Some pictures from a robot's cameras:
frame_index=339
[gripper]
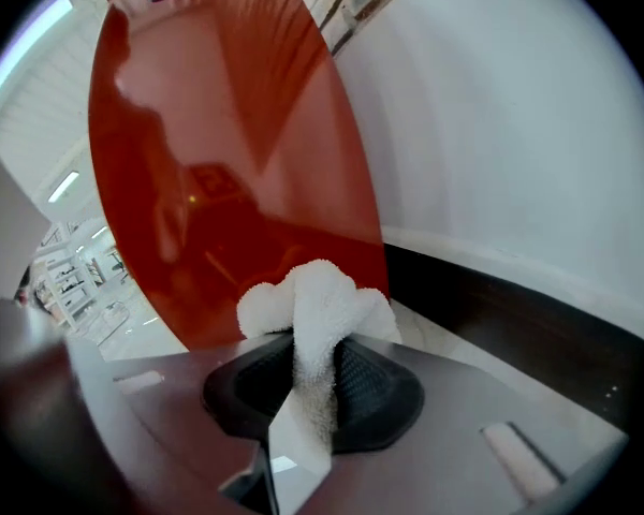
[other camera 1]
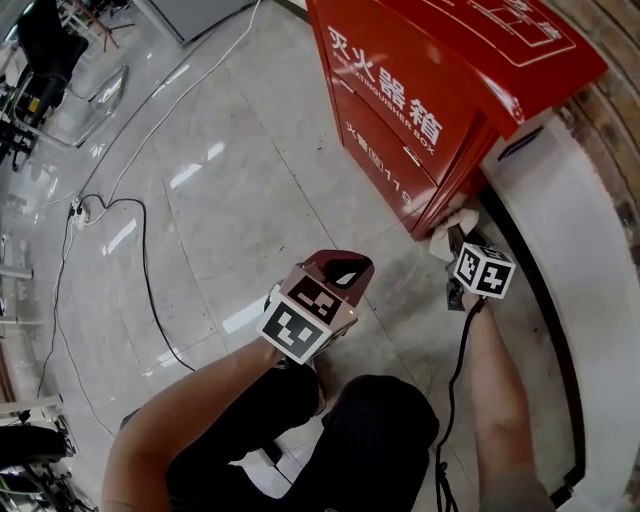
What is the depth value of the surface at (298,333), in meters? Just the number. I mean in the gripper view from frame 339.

0.087

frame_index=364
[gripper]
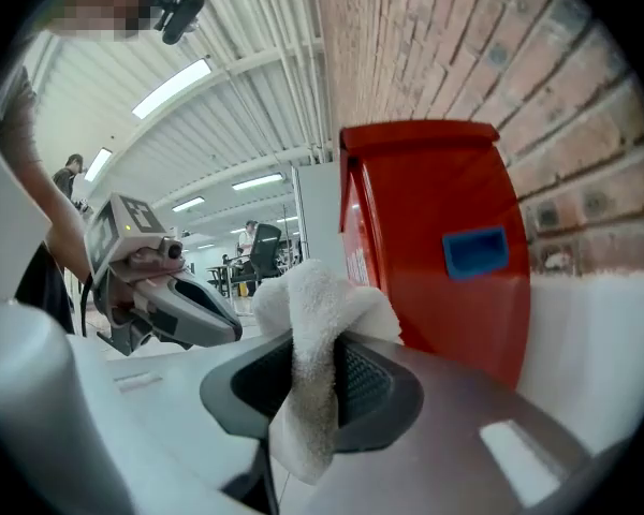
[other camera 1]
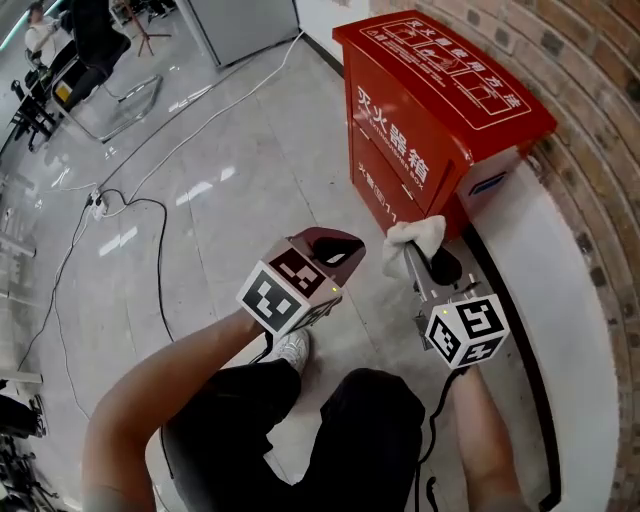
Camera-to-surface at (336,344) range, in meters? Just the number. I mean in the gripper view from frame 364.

0.087

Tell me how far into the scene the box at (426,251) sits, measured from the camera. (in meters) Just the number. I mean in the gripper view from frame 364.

0.115

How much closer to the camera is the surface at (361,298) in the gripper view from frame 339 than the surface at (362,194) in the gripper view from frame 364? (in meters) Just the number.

0.041

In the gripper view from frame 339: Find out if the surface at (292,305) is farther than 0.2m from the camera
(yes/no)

No.

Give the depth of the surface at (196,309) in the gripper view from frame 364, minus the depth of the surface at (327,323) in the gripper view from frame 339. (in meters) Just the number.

0.031

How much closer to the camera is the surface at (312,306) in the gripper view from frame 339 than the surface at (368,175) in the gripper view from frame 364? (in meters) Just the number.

0.030

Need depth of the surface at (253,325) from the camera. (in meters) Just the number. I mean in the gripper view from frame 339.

0.095

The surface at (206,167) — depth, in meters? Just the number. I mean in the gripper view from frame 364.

2.801

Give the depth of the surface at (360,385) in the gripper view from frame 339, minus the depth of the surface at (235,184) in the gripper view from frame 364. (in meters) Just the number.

-3.147

